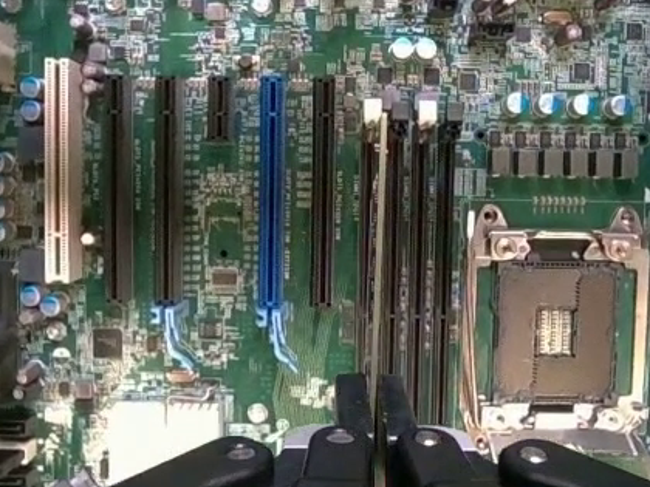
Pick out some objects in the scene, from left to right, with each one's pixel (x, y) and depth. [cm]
1. white expansion slot: [62, 99], 22.5 cm
2. black memory slot: [118, 238], 23.4 cm
3. black memory slot: [169, 101], 23.2 cm
4. black memory slot: [220, 96], 23.2 cm
5. blue expansion slot: [271, 309], 23.7 cm
6. black memory slot: [324, 88], 23.4 cm
7. black memory slot: [367, 164], 24.1 cm
8. black memory slot: [392, 317], 24.4 cm
9. black memory slot: [418, 249], 24.2 cm
10. black memory slot: [451, 129], 22.9 cm

